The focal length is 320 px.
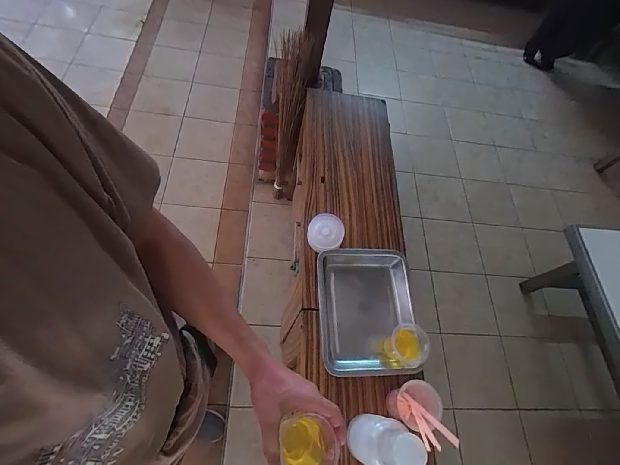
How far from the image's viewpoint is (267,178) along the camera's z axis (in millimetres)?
1624

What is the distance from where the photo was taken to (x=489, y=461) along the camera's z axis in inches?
48.87

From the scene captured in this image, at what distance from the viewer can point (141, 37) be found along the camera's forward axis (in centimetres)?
219.8

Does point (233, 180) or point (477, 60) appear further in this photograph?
point (477, 60)

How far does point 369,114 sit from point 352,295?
2.180 feet

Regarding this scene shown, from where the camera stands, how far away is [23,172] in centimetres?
22.1

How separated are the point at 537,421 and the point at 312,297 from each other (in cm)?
123.7

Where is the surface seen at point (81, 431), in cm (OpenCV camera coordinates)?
(-19.8, 17.3, 28.1)

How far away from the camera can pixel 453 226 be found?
1715 millimetres

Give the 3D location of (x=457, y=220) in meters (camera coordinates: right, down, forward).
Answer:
(0.794, -0.064, 1.736)

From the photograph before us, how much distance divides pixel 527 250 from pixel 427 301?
0.674 m

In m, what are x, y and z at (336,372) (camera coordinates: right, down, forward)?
(0.059, 0.307, 0.708)

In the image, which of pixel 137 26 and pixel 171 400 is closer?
pixel 171 400

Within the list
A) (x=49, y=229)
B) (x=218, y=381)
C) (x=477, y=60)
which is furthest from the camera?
(x=477, y=60)

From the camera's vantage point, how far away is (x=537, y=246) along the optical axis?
1.721 metres

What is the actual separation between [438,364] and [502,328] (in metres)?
0.391

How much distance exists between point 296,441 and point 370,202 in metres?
0.685

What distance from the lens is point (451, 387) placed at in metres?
1.332

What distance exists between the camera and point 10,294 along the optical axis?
0.629ft

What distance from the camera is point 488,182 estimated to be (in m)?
1.919

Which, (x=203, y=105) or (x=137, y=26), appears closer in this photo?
(x=203, y=105)

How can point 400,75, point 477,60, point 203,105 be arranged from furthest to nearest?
point 477,60 → point 400,75 → point 203,105

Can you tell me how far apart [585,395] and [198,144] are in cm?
224.3
